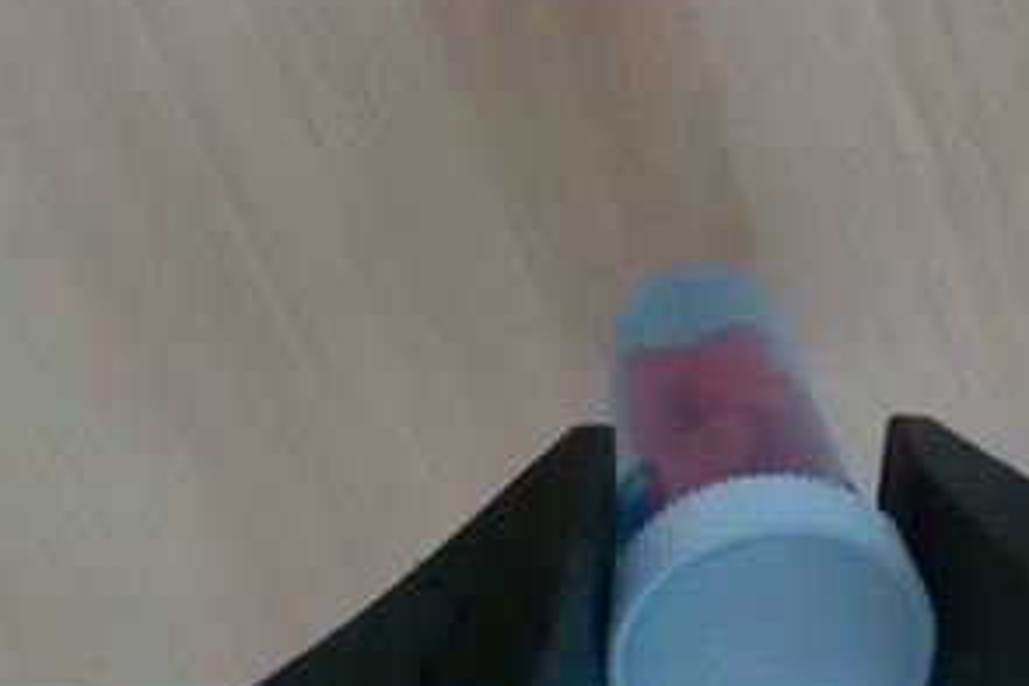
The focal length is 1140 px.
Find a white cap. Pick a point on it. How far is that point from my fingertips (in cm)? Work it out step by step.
Where the fingertips would meet: pixel (742, 467), depth ≈ 10.9 cm
White cap: pixel (775, 617), depth ≈ 8.5 cm
Ahead = object depth - fingertip depth = 8.5 - 10.9 = -2.4 cm
Right of the fingertips ≈ 0.0 cm
Down from the fingertips ≈ 0.7 cm
Distance = sqrt(ahead^2 + right^2 + down^2) = sqrt((-2.4)^2 + 0.0^2 + 0.7^2) = 2.5 cm
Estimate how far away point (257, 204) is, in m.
0.145
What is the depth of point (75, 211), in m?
0.143
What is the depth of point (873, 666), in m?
0.086
